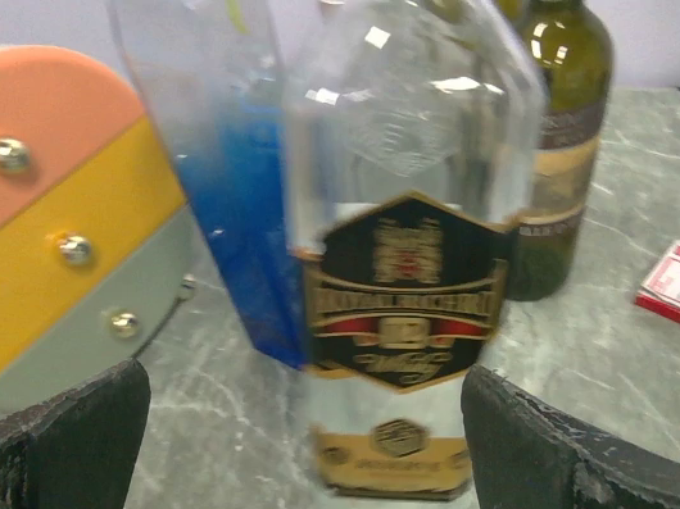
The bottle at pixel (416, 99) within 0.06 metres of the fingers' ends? no
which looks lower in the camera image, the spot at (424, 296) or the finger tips the finger tips
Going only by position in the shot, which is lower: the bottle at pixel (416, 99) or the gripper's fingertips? the gripper's fingertips
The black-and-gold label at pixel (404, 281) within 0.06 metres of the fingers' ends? yes
